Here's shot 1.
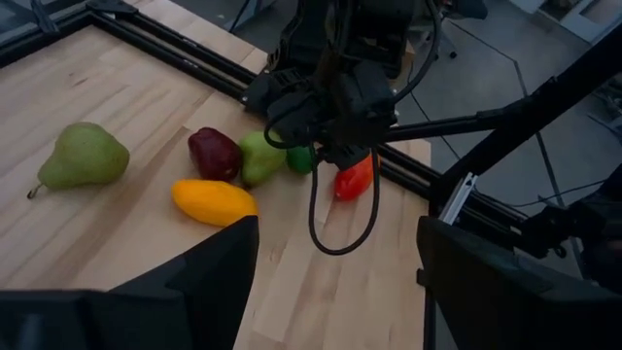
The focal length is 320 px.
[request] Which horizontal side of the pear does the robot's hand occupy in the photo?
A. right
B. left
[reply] A
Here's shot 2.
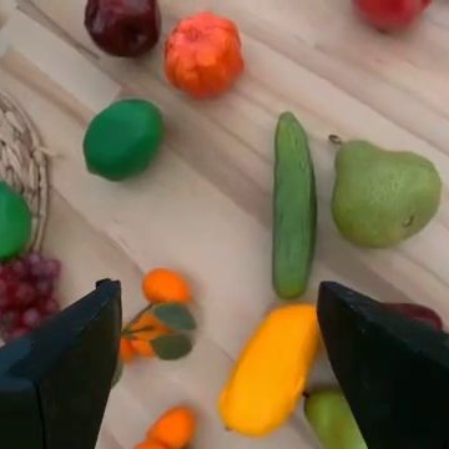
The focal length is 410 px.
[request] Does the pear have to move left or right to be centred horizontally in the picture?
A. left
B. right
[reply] A
